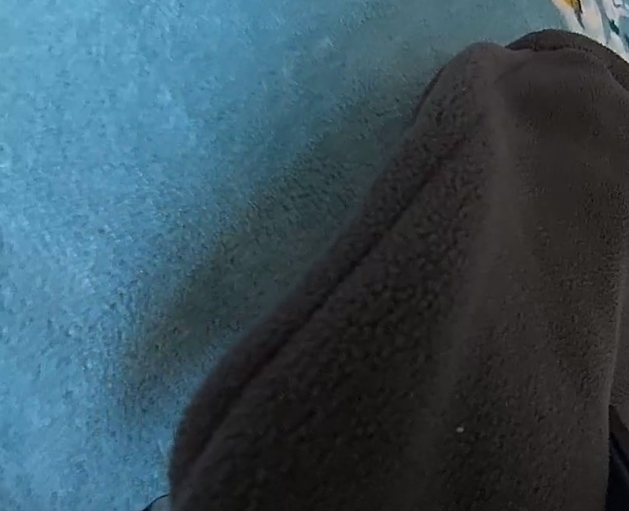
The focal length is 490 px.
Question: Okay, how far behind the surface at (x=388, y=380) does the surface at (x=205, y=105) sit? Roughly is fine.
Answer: 6 centimetres.

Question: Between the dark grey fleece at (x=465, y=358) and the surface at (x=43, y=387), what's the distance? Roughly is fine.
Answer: 10 centimetres.

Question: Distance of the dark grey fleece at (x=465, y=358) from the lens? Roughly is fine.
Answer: 8 centimetres.

